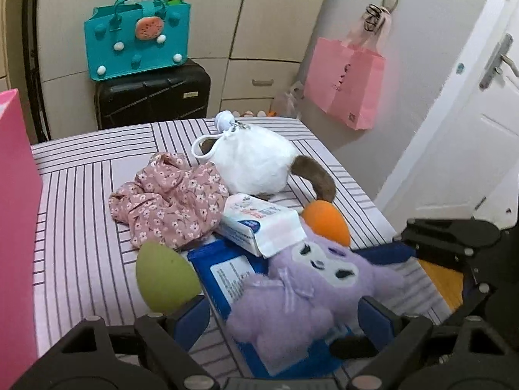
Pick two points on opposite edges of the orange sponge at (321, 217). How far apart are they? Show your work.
True size ≈ 4.6 cm
Opposite edges: (303, 209), (349, 230)
Apparent size = √((349 - 303)² + (230 - 209)²) = 51 px
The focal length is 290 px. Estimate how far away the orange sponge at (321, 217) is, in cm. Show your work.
Depth = focal length · true size / apparent size = 290 · 4.6 / 51 = 26.2 cm
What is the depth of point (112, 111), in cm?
64.7
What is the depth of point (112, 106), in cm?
63.8
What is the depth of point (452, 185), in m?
1.07
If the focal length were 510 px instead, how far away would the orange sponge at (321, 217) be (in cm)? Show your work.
Depth = focal length · true size / apparent size = 510 · 4.6 / 51 = 46.0 cm
